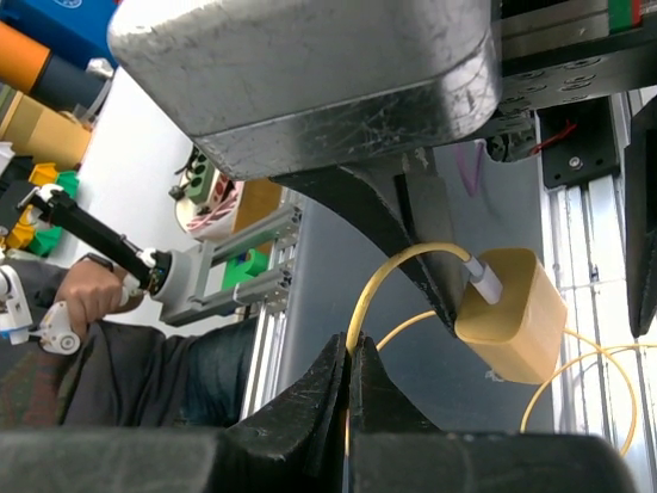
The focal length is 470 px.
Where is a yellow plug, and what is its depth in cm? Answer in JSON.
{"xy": [515, 333], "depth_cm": 16.5}
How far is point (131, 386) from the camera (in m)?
0.953
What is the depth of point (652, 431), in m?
0.343
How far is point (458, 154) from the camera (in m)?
0.587
